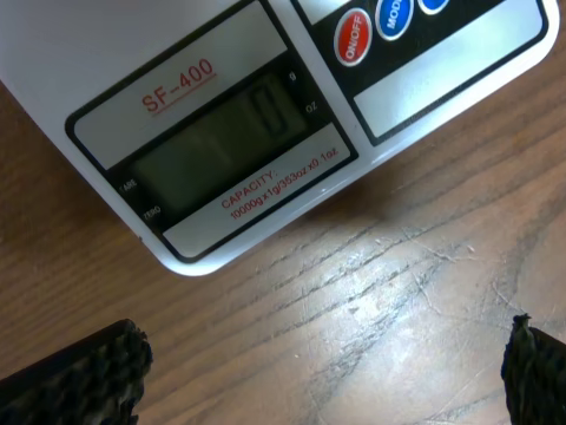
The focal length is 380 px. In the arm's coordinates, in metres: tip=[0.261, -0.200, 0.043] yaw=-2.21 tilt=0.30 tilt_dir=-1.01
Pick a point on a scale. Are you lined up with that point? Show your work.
Scale: pixel (222, 106)
Spot straight below the gripper: (311, 274)
Offset right in the picture ≈ -0.028 m
Offset up in the picture ≈ 0.060 m
Picture right, in the arm's axes = (cos(yaw), sin(yaw)) = (cos(-2.21), sin(-2.21)) = (-0.597, -0.803)
Picture up, in the arm's axes = (-sin(yaw), cos(yaw)) = (0.803, -0.597)
Move = offset right · picture right + offset up · picture up = -0.028 · (-0.597, -0.803) + 0.060 · (0.803, -0.597) = (0.065, -0.013) m
Target = tip + move = (0.261, -0.200) + (0.065, -0.013) = (0.326, -0.213) m
Distance to move = √(0.065² + (-0.013)²) = 0.066 m
Lined up (within 0.02 m)? 0.066 ≥ 0.02, so no
